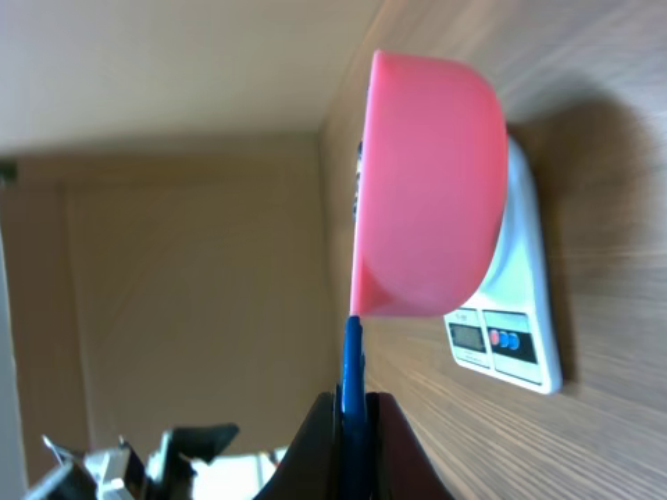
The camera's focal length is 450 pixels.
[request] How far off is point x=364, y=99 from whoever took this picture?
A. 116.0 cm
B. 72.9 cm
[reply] B. 72.9 cm
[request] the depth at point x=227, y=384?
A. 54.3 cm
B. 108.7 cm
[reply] B. 108.7 cm
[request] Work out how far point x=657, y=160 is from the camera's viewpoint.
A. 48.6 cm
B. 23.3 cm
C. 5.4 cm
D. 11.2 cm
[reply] B. 23.3 cm
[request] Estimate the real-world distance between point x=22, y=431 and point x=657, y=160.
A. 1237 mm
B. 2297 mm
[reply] A. 1237 mm
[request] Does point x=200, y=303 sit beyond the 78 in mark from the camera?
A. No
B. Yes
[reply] A. No
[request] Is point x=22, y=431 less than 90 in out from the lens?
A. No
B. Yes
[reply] B. Yes
